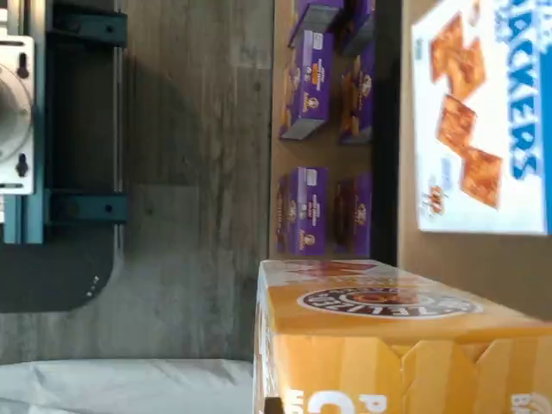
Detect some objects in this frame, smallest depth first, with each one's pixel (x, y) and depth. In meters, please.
1. white blue cracker box: [481, 83], 0.278 m
2. teal metal frame: [26, 217], 0.628 m
3. purple snack box: [307, 186], 0.812 m
4. purple snack box: [308, 78], 0.818 m
5. purple snack box: [353, 200], 0.909 m
6. purple snack box: [359, 30], 0.913 m
7. purple snack box: [357, 90], 0.918 m
8. white plastic sheet: [101, 386], 0.981 m

